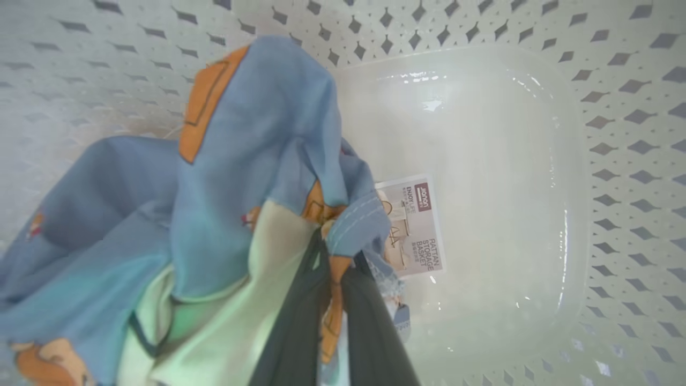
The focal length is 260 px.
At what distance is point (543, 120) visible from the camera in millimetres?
134

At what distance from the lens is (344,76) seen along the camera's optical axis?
5.70 inches

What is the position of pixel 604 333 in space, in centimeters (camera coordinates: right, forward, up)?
(13.1, 12.1, -7.4)

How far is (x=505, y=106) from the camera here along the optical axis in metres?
0.148

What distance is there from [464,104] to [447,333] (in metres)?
0.155

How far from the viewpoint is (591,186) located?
12.2 centimetres

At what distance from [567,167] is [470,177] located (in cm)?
5.1

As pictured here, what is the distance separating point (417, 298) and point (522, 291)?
0.221ft

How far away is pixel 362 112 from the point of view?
0.167m

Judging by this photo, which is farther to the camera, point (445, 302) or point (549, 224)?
point (445, 302)

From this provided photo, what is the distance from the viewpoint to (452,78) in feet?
0.500

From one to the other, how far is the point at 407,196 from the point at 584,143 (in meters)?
0.095

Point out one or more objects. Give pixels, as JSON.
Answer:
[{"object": "basket", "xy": [617, 160]}, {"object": "clothes", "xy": [252, 160]}]

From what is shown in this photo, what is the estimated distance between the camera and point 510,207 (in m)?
0.165

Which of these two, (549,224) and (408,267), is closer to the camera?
(549,224)

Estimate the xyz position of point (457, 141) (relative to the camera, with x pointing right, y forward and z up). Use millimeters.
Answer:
(74, 166, 28)

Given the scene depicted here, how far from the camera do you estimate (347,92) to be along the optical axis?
0.158m

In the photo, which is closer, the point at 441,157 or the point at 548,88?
the point at 548,88
